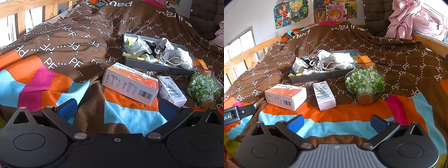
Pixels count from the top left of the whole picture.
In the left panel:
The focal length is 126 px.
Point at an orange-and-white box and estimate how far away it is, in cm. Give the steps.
Position in the image: (131, 84)
Edge pixels: (105, 72), (157, 94)
Span in pixels = sqrt((157 - 105)**2 + (94 - 72)**2) = 56 px
Real span ~ 12.9 cm
Distance = focal length * real span / span in pixels = 126 * 12.9 / 56 = 29.0 cm
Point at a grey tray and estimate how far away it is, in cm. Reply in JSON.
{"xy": [149, 67], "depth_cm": 41.9}
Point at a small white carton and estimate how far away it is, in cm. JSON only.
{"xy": [171, 90], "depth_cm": 33.8}
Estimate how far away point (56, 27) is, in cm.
38.8
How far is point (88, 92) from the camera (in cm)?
25.6
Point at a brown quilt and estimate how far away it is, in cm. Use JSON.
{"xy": [82, 41], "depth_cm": 37.4}
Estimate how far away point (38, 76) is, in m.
0.221
